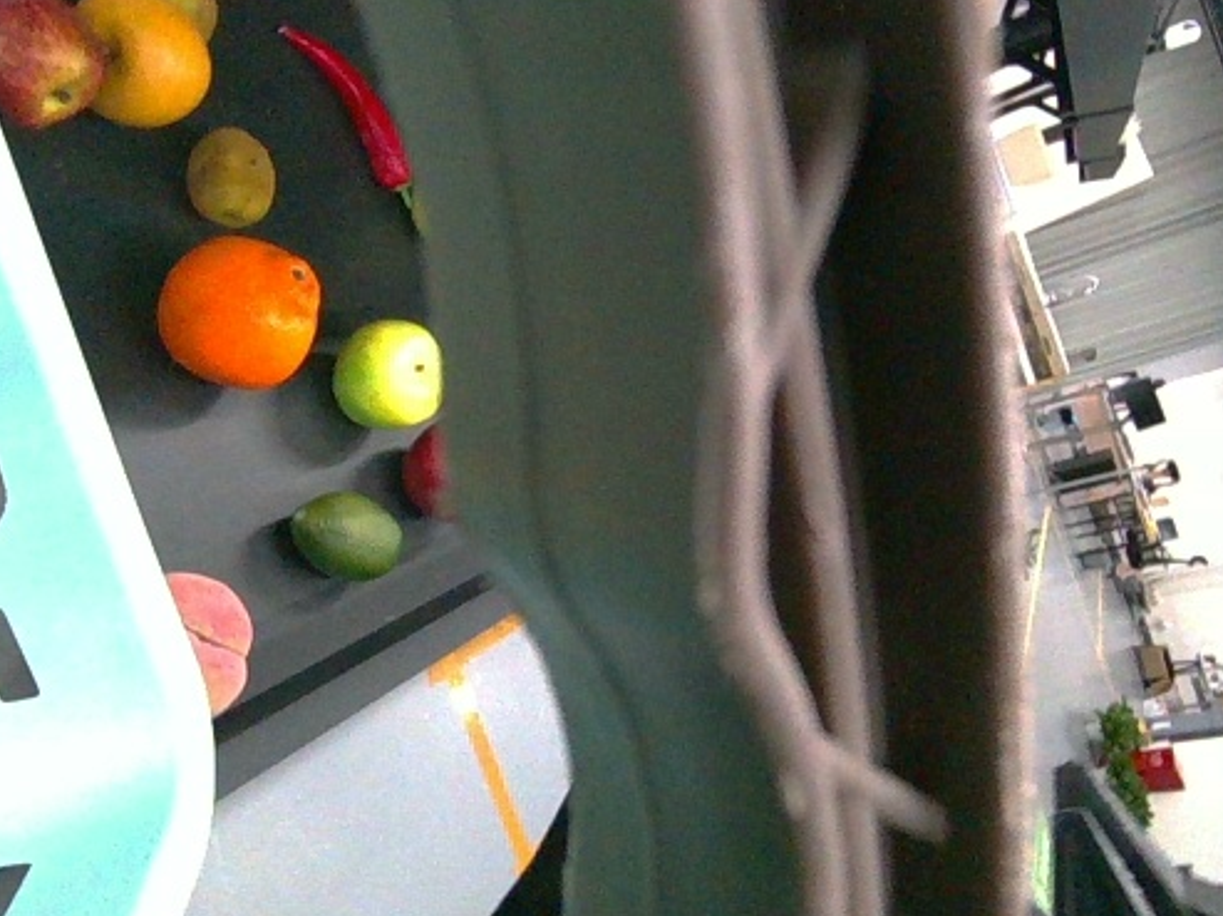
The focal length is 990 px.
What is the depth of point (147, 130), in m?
0.62
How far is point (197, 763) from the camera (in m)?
0.21
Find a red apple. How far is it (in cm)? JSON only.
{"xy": [40, 58], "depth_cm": 50.6}
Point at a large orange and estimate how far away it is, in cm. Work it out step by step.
Position in the image: (239, 301)
Edge pixels: (165, 287), (313, 336)
Apparent span = √((313 − 165)² + (336 − 287)²) = 156 px
Real span ≈ 8.7 cm
Depth = focal length × real span / apparent span = 990 × 8.7 / 156 = 55.2 cm
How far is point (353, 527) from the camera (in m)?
0.64
